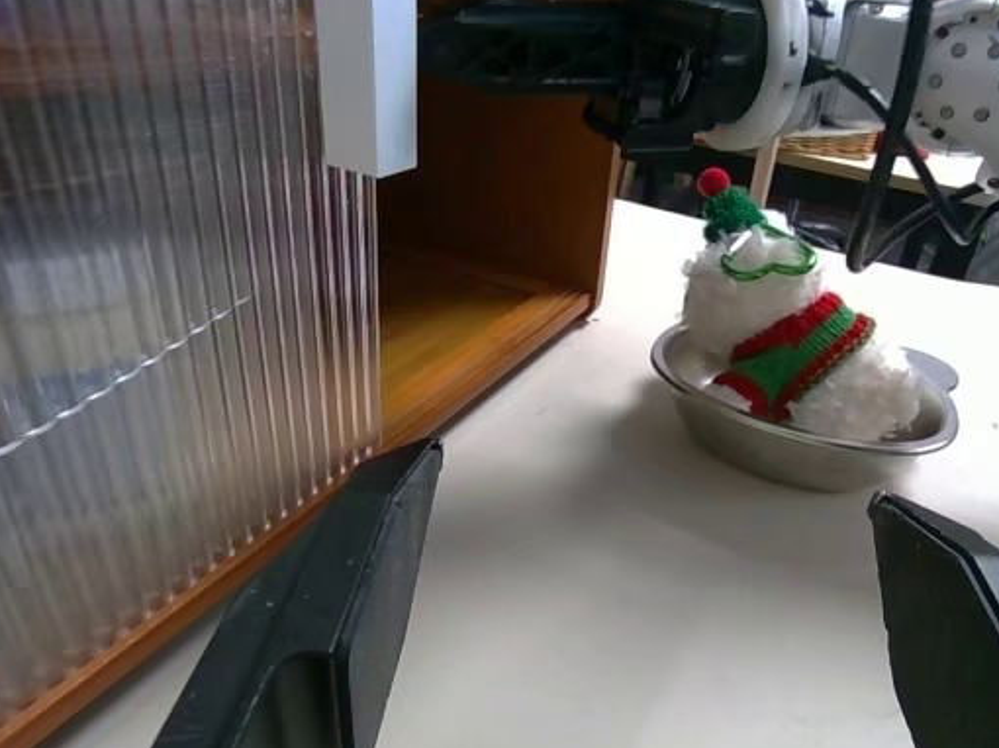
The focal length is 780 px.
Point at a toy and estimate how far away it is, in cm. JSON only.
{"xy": [809, 361], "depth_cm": 35.0}
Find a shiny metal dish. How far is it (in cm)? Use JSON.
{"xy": [788, 455], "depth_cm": 34.1}
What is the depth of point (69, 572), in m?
0.186
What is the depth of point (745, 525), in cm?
32.6
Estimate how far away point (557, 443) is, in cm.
36.4
